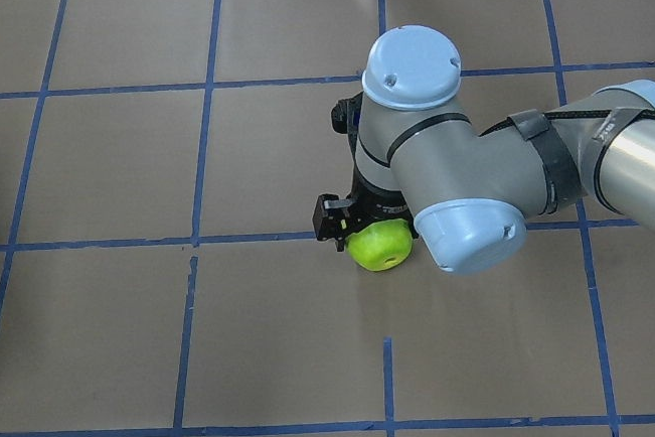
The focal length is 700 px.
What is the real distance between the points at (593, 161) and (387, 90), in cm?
16.3
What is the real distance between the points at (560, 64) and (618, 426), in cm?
49.7
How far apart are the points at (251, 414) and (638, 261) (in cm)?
49.5
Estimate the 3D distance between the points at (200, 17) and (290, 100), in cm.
20.6
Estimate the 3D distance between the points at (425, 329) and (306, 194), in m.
0.235
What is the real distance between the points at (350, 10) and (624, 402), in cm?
65.7
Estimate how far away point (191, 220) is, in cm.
90.6
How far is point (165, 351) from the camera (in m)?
0.836
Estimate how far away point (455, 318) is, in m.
0.832
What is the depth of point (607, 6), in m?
1.010
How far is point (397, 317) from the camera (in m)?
0.837
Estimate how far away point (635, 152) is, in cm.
48.0
